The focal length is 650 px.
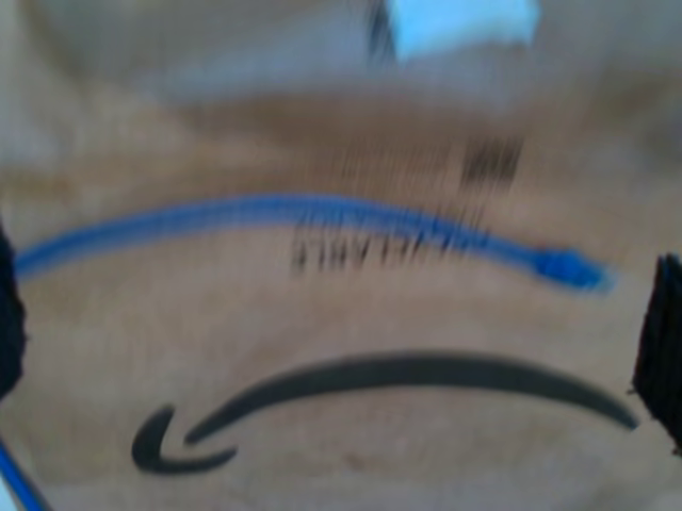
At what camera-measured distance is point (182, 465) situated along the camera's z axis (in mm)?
372

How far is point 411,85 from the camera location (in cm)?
31.5

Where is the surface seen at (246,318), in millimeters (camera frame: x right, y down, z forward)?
(-54, 35, 343)

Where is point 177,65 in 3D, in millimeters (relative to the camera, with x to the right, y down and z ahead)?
(-81, -89, 308)

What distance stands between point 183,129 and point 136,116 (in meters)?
0.023

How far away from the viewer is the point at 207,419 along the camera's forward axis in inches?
14.25

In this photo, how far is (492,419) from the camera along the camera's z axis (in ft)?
1.239

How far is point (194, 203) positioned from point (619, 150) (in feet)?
0.715

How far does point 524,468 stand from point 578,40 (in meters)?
0.245

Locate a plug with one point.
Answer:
[570, 267]

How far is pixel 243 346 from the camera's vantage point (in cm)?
34.7

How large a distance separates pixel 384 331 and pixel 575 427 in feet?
0.438

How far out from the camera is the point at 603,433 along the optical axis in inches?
15.28

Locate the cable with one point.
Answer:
(266, 209)

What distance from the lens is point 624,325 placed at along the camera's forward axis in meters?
0.364

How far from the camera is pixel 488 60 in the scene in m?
0.311
